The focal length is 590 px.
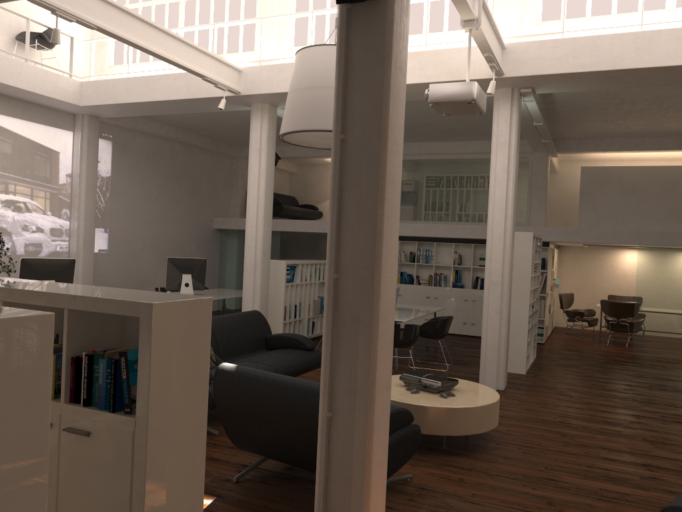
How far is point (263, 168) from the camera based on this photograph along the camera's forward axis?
38.3 feet

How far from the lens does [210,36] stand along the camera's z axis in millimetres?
12681

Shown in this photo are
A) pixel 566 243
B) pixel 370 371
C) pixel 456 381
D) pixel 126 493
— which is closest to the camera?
pixel 126 493

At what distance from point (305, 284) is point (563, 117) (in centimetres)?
681

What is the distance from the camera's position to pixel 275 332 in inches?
491

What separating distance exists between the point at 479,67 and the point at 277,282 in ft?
19.4

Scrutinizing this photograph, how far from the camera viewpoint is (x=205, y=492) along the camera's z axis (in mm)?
5319

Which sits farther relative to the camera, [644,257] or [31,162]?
[644,257]

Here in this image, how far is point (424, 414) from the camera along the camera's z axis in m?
6.49

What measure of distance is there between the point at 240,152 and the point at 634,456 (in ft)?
49.9

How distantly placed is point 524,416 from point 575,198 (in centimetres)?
1242

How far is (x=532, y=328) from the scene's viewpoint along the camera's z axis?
12536mm

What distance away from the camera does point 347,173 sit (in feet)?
13.2

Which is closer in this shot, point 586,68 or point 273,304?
point 586,68

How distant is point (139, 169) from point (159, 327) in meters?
13.4

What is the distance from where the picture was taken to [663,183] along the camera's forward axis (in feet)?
49.1

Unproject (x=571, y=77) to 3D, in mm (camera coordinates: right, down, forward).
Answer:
(3500, -2715, 8983)

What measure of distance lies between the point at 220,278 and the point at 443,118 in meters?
9.12

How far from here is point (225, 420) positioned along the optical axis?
5473mm

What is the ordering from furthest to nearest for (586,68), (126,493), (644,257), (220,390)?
(644,257) > (586,68) > (220,390) > (126,493)

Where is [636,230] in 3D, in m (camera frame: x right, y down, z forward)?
(6.96, -0.60, 13.91)

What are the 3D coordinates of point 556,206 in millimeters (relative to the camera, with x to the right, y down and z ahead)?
(6980, -1602, 19191)

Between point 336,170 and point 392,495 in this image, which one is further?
point 392,495
